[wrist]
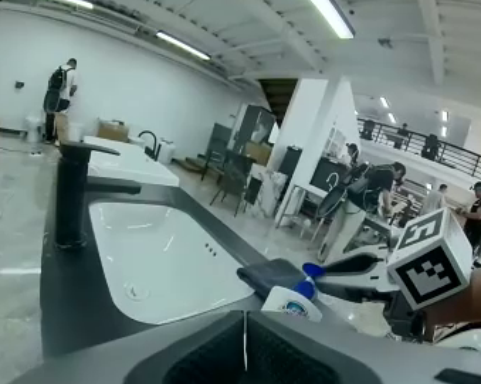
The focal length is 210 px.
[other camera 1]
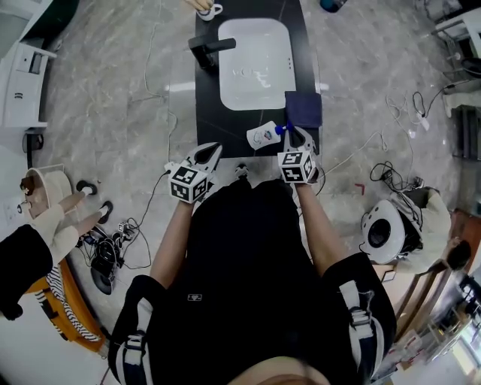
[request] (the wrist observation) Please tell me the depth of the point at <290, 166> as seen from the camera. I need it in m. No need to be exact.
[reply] The camera sees the point at <290, 166> at a depth of 3.6 metres.
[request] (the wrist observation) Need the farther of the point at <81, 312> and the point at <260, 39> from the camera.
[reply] Between the point at <81, 312> and the point at <260, 39>, the greater distance from the camera belongs to the point at <260, 39>.
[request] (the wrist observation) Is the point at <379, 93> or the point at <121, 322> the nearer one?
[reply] Between the point at <379, 93> and the point at <121, 322>, the one that comes first in depth is the point at <121, 322>.
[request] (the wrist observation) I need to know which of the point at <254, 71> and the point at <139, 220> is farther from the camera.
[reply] Measured from the camera, the farther of the point at <254, 71> and the point at <139, 220> is the point at <254, 71>.
